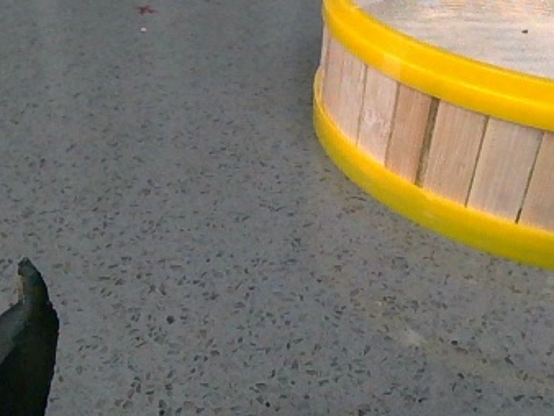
From the camera's point of view, which is nearer: the spot at (135, 149) or the spot at (313, 107)? Format: JSON
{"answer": "spot at (135, 149)"}
Does the spot at (328, 349) appear closer to the camera than the spot at (117, 174) in this picture? Format: JSON
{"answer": true}
Check whether the distance from the camera to the spot at (210, 131) exceeds 17 cm. Format: JSON
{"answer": true}
